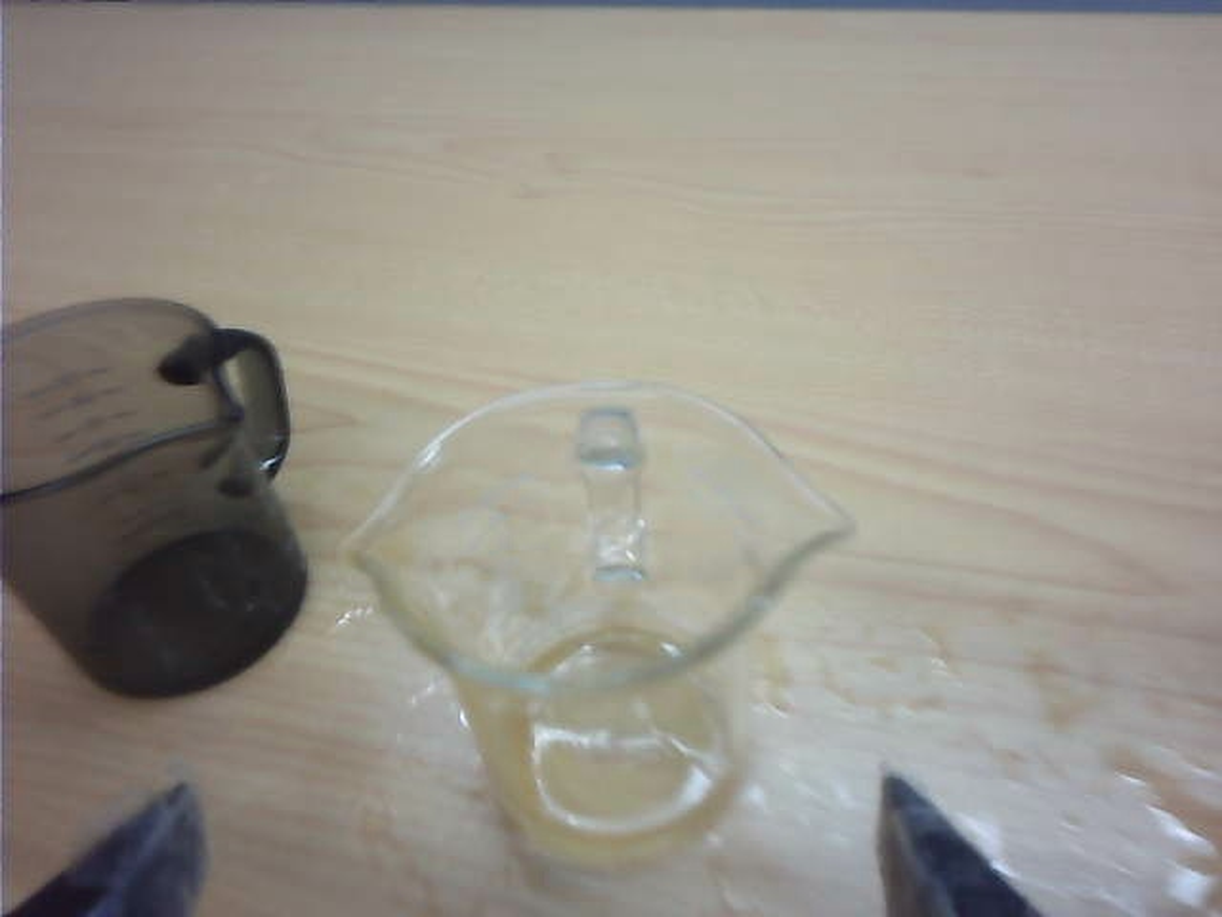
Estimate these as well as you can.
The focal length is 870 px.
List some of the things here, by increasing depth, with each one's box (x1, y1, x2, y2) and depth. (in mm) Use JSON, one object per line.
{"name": "dark plastic measuring cup", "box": [0, 300, 307, 697], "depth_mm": 148}
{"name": "clear glass measuring cup", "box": [348, 382, 852, 865], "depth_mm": 195}

